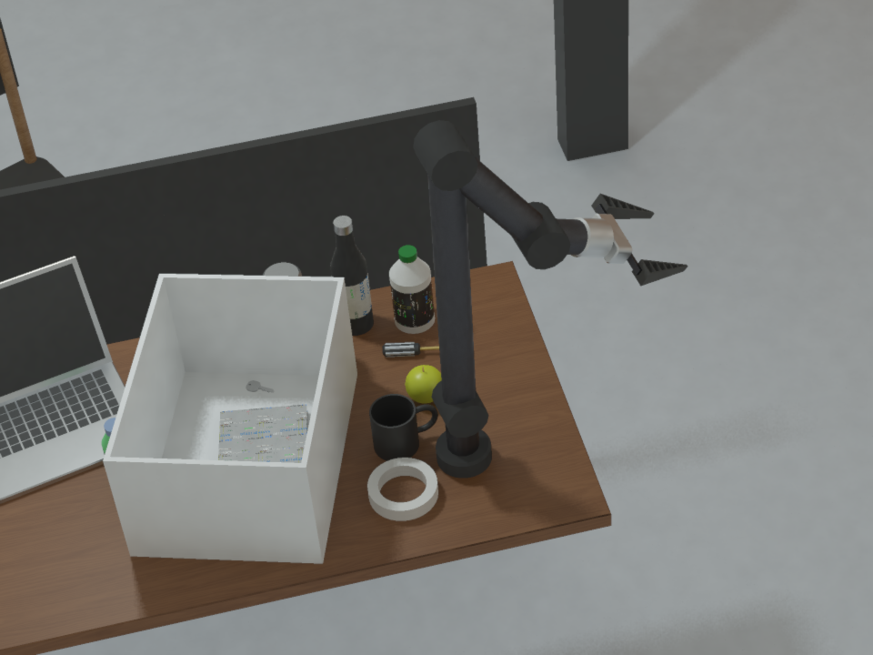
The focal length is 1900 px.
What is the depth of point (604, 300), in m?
4.56
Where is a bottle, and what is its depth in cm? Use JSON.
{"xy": [411, 292], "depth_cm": 315.2}
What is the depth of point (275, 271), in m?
3.17
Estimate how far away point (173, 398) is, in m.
3.11
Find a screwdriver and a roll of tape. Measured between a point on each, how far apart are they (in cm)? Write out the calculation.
Screwdriver: pixel (405, 349), depth ≈ 316.7 cm
Roll of tape: pixel (403, 508), depth ≈ 291.3 cm
Offset across the image ≈ 24.0 cm
Depth offset = 316.7 - 291.3 = 25.4 cm
Total distance = √(offset across the image² + depth offset²) = √(24.0² + 25.4²) = 34.9 cm
